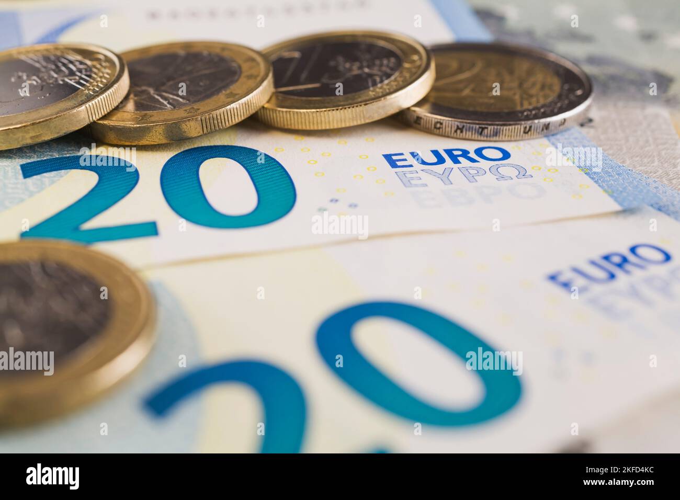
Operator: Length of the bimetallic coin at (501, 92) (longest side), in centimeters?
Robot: 2.5 cm
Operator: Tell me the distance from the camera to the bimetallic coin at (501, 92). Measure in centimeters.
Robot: 13.6 cm
